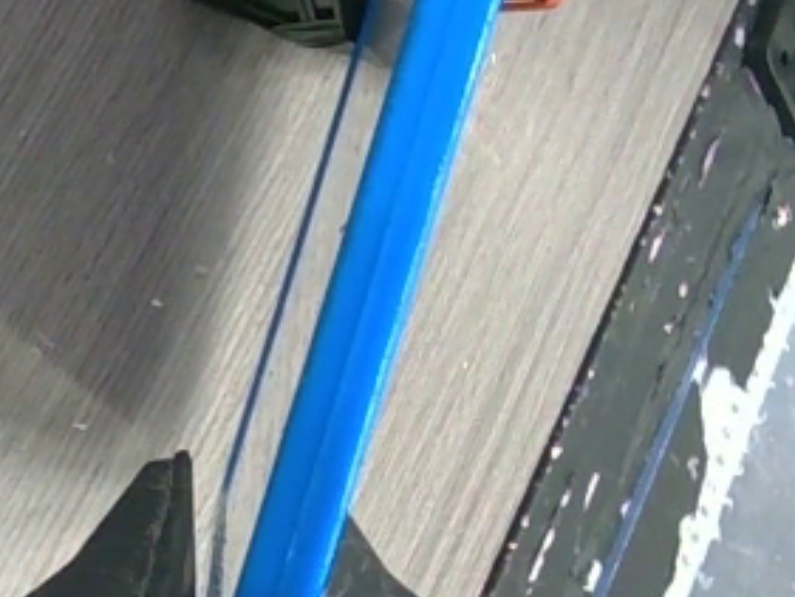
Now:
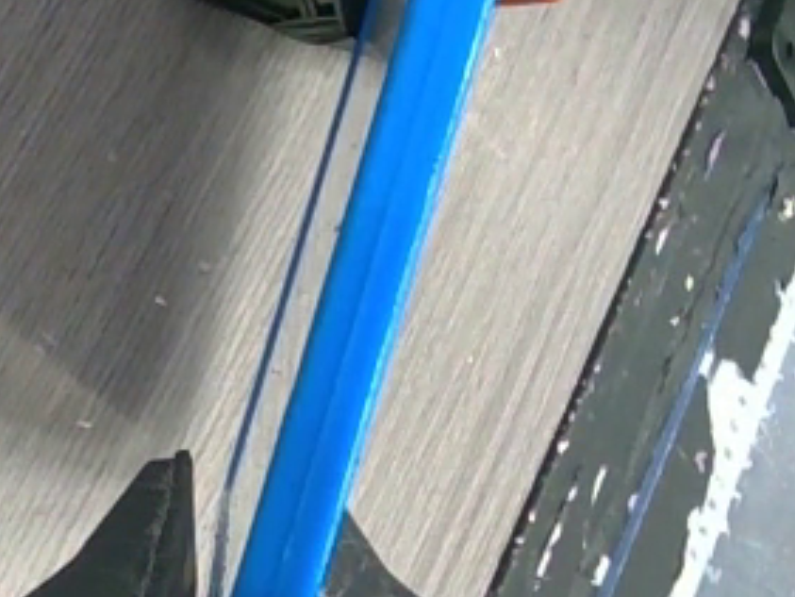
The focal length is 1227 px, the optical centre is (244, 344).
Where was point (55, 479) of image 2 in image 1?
[51, 480]
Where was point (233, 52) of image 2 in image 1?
[231, 55]
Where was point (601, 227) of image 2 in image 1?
[595, 234]
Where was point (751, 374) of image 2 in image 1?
[743, 382]
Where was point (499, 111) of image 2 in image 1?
[495, 117]
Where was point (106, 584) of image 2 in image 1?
on the gripper
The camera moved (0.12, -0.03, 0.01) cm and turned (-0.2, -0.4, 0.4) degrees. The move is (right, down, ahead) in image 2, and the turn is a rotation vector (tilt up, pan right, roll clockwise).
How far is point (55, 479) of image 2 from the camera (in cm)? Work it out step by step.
In image 1: (51, 480)
Lens distortion: small
Corrected for the turn = (51, 480) rotated by (0.2, 0.4, -0.4) degrees = (61, 477)
Disparity in x = 61 - 55 = 6 px, too small to triangulate
Depth ~ 27.7 cm
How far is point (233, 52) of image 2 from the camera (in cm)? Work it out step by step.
In image 1: (231, 55)
Lens distortion: small
Corrected for the turn = (231, 55) rotated by (0.2, 0.4, -0.4) degrees = (238, 51)
Disparity in x = 238 - 233 = 5 px, too small to triangulate
Depth ~ 29.7 cm
